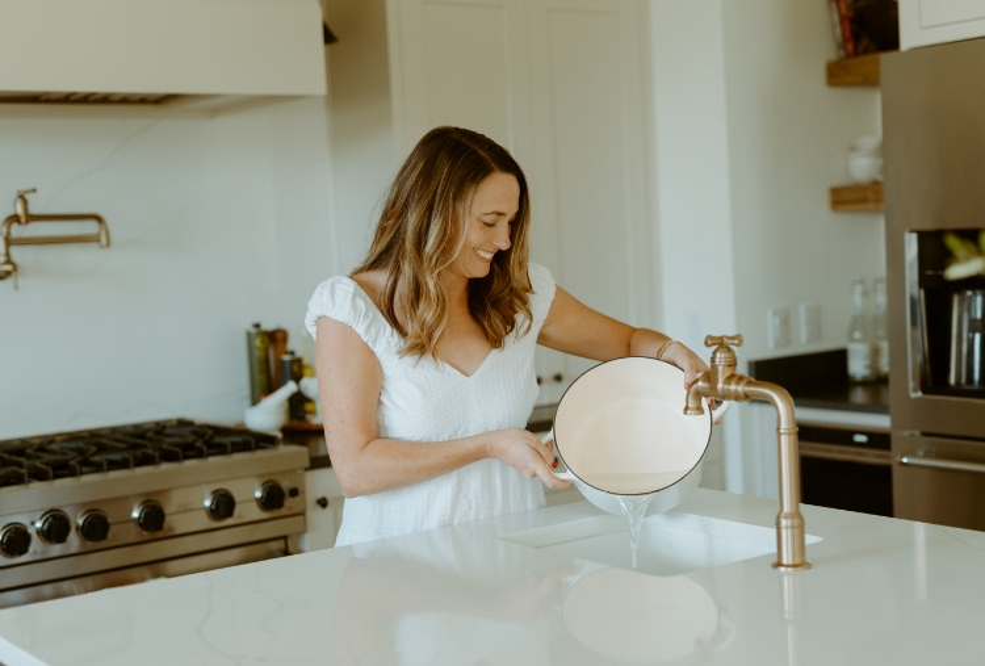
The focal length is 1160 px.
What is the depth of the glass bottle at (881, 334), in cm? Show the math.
Edge pixels: (879, 277), (883, 378)
Real span ≈ 31.0 cm
Span in pixels = √((883 − 879)² + (378 − 277)²) = 101 px
Distance = focal length × real span / span in pixels = 1160 × 31.0 / 101 = 356.0 cm
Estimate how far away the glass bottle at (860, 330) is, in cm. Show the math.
Edge pixels: (858, 279), (862, 382)
Real span ≈ 31.1 cm
Span in pixels = √((862 − 858)² + (382 − 279)²) = 103 px
Distance = focal length × real span / span in pixels = 1160 × 31.1 / 103 = 350.3 cm
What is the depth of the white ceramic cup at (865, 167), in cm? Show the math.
Edge pixels: (847, 167), (882, 167)
Real span ≈ 10.4 cm
Span in pixels = 882 − 847 = 35 px
Distance = focal length × real span / span in pixels = 1160 × 10.4 / 35 = 344.7 cm
